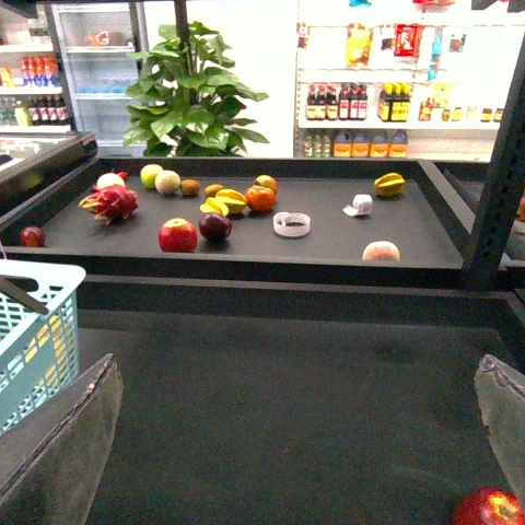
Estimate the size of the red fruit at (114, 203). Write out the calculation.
Real span ≈ 13.1 cm
Opposite edges: (90, 211), (136, 196)
Span in pixels = √((136 − 90)² + (211 − 196)²) = 48 px
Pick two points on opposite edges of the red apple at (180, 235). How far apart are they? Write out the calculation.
Real span ≈ 8.8 cm
Opposite edges: (159, 235), (196, 235)
Span in pixels = 196 − 159 = 37 px
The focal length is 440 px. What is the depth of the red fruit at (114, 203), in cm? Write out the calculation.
Depth = focal length × real span ÷ span in pixels = 440 × 13.1 ÷ 48 = 120.1 cm
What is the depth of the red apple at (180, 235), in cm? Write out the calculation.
Depth = focal length × real span ÷ span in pixels = 440 × 8.8 ÷ 37 = 104.6 cm
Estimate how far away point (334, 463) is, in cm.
56.8
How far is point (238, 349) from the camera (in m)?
0.758
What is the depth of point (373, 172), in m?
1.473
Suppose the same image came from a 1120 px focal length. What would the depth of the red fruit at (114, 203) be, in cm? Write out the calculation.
Depth = focal length × real span ÷ span in pixels = 1120 × 13.1 ÷ 48 = 305.7 cm
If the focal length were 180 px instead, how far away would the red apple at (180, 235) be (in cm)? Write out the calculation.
Depth = focal length × real span ÷ span in pixels = 180 × 8.8 ÷ 37 = 42.8 cm
